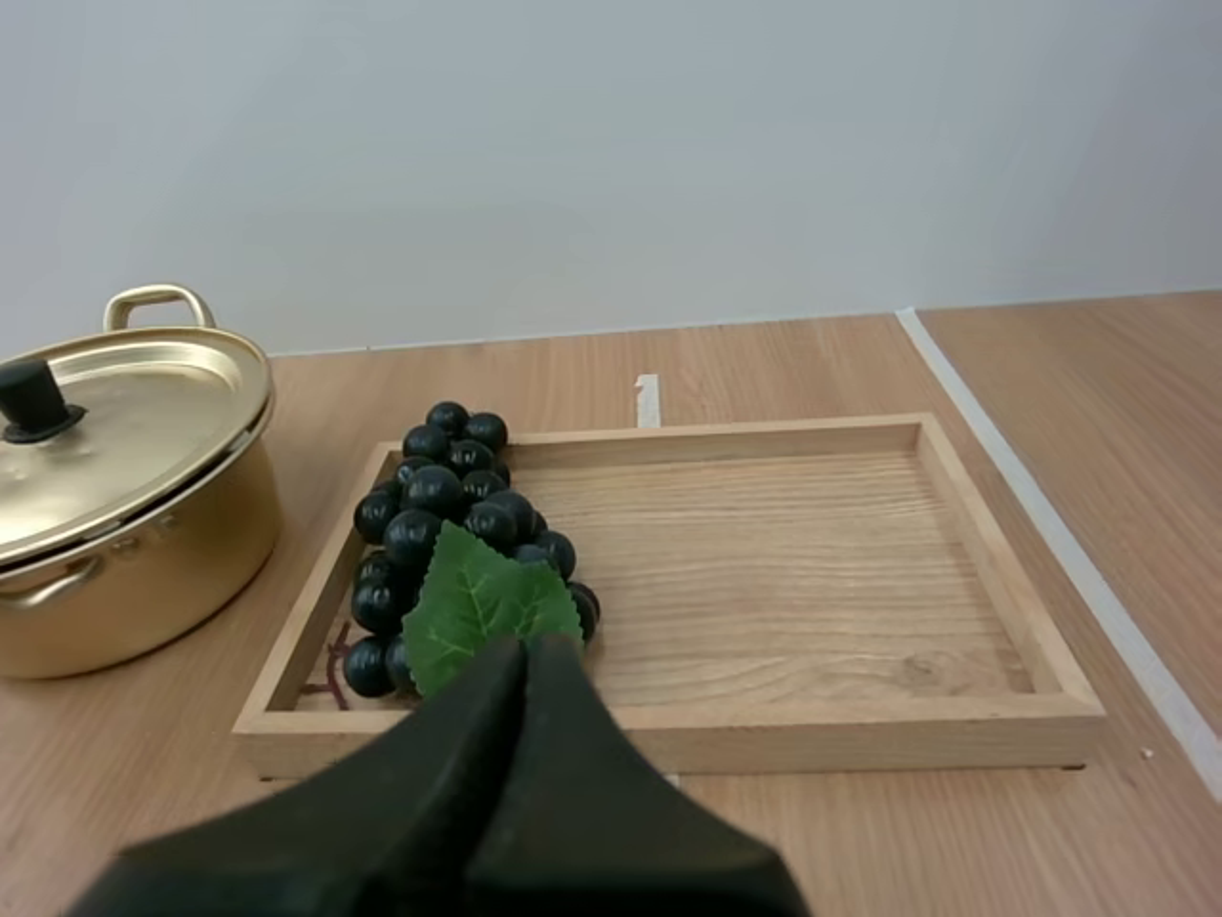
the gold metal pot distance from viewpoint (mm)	252
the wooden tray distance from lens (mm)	276
